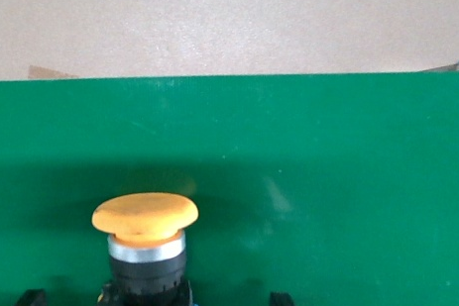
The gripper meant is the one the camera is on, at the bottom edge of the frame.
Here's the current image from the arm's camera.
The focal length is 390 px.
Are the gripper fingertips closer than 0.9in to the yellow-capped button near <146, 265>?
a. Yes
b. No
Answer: b
